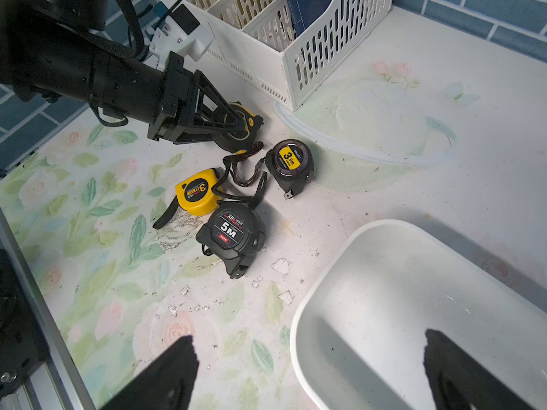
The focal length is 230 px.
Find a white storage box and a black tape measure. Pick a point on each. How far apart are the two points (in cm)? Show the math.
White storage box: at (285, 63), depth: about 30.7 cm
Black tape measure: at (290, 163), depth: about 30.1 cm
Gap in the image plane: about 12.3 cm
Depth gap = 30.7 - 30.1 = 0.6 cm
Total distance = sqrt(gap in the image plane^2 + depth gap^2) = sqrt(12.3^2 + 0.6^2) = 12.3 cm
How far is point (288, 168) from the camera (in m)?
0.298
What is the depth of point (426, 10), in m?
0.435
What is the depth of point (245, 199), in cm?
32.5
